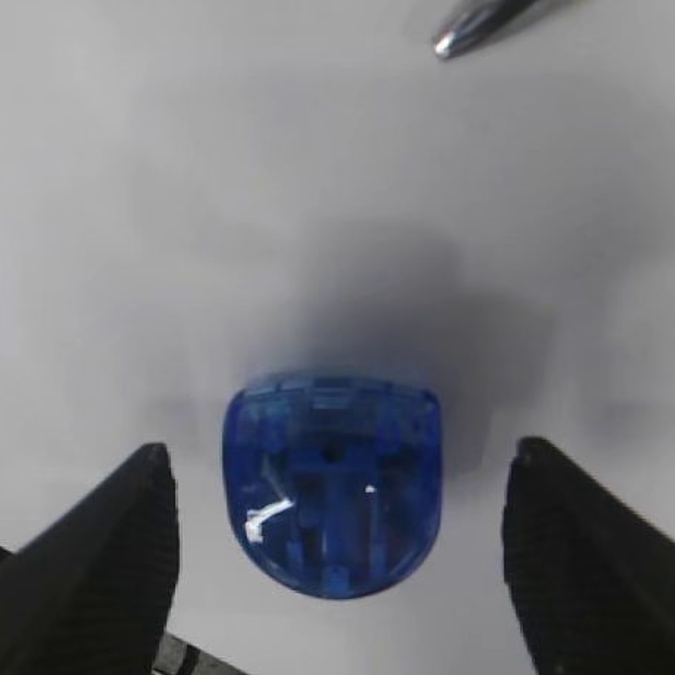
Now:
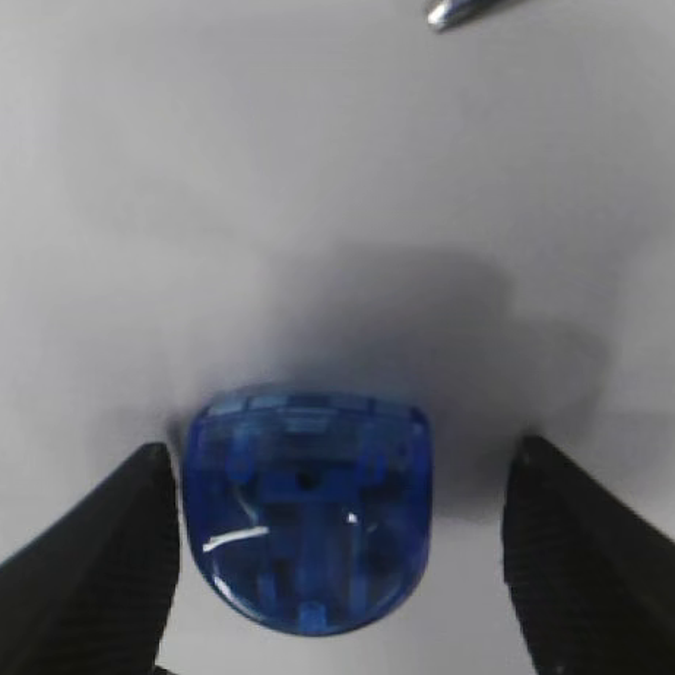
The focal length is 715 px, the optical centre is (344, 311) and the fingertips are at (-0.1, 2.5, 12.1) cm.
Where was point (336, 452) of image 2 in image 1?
[358, 427]
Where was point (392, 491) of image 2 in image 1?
[407, 463]
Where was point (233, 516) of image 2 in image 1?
[266, 487]
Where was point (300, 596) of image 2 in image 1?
[325, 561]
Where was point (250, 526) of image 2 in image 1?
[281, 497]
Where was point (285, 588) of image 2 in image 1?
[312, 554]
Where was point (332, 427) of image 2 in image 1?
[354, 404]
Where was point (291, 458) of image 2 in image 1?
[318, 432]
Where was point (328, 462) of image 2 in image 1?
[350, 436]
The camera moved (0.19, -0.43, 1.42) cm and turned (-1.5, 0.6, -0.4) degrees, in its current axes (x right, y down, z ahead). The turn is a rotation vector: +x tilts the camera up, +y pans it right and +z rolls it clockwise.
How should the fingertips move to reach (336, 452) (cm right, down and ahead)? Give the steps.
In image 1: (358, 427)
Lens distortion: small
Corrected for the turn = (358, 427) rotated by (1.5, -0.6, 0.4) degrees = (350, 408)
Disparity in y = 408 - 452 = -44 px
Pixels from centre = 408 - 311 = 97 px
Depth = (focal length * move down - pixels from centre * move ahead) / disparity = (715 * (-0.43) - 97 * 1.42) / (-44) = (-307.45 - 137.74) / (-44) = -445.19 / (-44) = 10.1 cm
Right of the camera = (x - centre x) * depth / focal length = (336 - 344) * 10.1 / 715 = -0.1 cm
Down from the camera = (y - centre y) * depth / focal length = (452 - 311) * 10.1 / 715 = 2.0 cm
From the fingertips = (right, down, depth) - fingertips = (-0.1, 2.0, 10.1) - (-0.1, 2.5, 12.1) = (0.0, -0.5, -2.0) cm
Is that point where the fingertips would close? maybe
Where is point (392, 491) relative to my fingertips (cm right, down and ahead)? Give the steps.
In image 1: (407, 463)
Lens distortion: small
Corrected for the turn = (407, 463) rotated by (1.5, -0.6, 0.4) degrees = (398, 444)
Disparity in y = 444 - 491 = -47 px
Pixels from centre = 444 - 311 = 133 px
Depth = (focal length * move down - pixels from centre * move ahead) / disparity = (715 * (-0.43) - 133 * 1.42) / (-47) = (-307.45 - 188.86) / (-47) = -496.31 / (-47) = 10.6 cm
Right of the camera = (x - centre x) * depth / focal length = (392 - 344) * 10.6 / 715 = 0.7 cm
Down from the camera = (y - centre y) * depth / focal length = (491 - 311) * 10.6 / 715 = 2.7 cm
From the fingertips = (right, down, depth) - fingertips = (0.7, 2.7, 10.6) - (-0.1, 2.5, 12.1) = (0.8, 0.2, -1.5) cm
Is that point where the fingertips would close? yes
